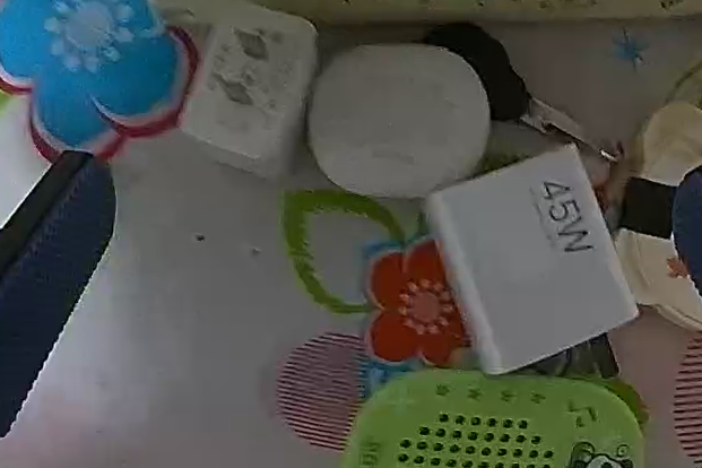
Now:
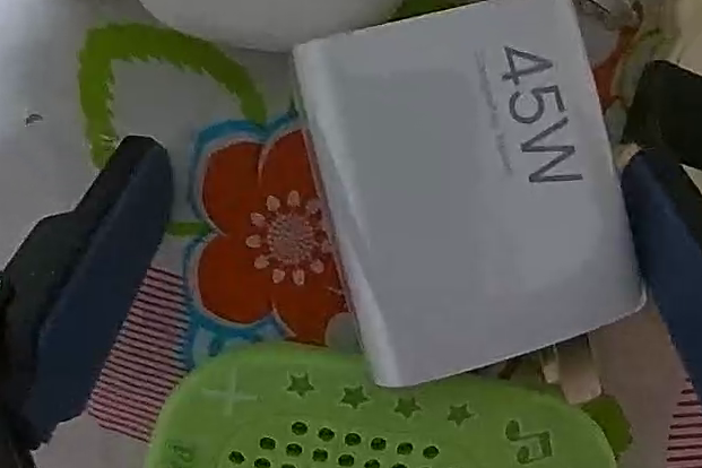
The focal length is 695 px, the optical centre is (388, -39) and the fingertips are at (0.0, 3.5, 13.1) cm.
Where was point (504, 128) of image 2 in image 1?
[548, 225]
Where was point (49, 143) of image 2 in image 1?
[266, 266]
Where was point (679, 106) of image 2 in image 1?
[650, 203]
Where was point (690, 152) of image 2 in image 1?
[656, 230]
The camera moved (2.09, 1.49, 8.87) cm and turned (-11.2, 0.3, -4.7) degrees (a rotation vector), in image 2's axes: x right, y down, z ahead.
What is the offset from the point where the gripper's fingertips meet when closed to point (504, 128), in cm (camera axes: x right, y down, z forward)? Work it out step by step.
Same point in image 1: (548, 225)
Lens distortion: too large to triangulate
Depth by eye: about 10.1 cm
Right of the camera = (x - centre x) * depth / focal length = (504 - 388) * 10.1 / 695 = 1.7 cm
Down from the camera = (y - centre y) * depth / focal length = (128 - (-39)) * 10.1 / 695 = 2.4 cm
From the fingertips = (right, down, depth) - fingertips = (1.7, 2.4, 10.1) - (0.0, 3.5, 13.1) = (1.7, -1.1, -3.0) cm
Is that point where the fingertips would close? maybe
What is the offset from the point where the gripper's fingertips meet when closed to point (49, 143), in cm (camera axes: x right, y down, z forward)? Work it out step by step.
Same point in image 1: (266, 266)
Lens distortion: too large to triangulate
Depth by eye: about 11.8 cm
Right of the camera: about -6.5 cm
Down from the camera: about 3.5 cm
From the fingertips = (right, down, depth) - fingertips = (-6.5, 3.5, 11.8) - (0.0, 3.5, 13.1) = (-6.5, 0.0, -1.3) cm
Is that point where the fingertips would close? no
